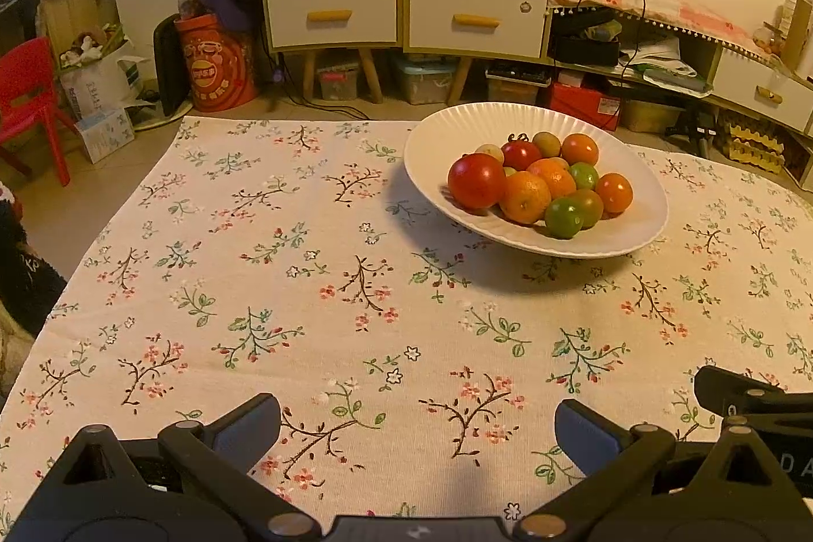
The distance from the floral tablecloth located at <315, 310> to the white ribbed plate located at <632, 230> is 8.7 inches.
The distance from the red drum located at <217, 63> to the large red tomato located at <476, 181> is 48.2 inches.
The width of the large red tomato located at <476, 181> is 1.5 inches.
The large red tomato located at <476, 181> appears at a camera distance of 10.4 inches.
